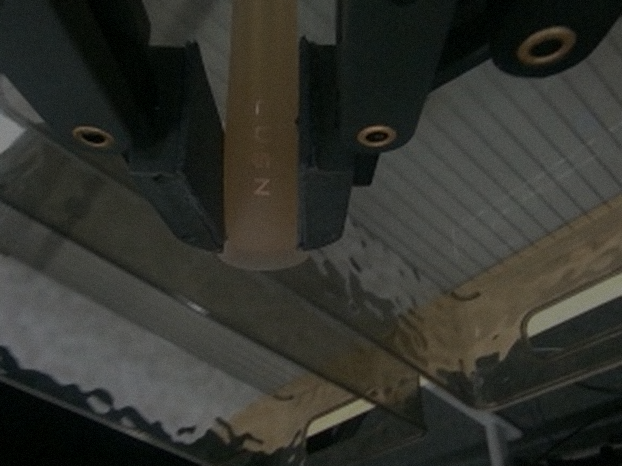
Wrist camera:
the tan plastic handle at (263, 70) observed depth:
8.7 centimeters
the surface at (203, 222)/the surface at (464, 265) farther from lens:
the surface at (464, 265)
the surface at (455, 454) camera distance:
187.6 centimeters
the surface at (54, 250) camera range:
30.2 centimeters
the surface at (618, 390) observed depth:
146.7 centimeters
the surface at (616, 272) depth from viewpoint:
22.9 centimeters
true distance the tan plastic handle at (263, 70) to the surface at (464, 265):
21.8 centimeters
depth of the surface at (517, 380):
23.6 centimeters
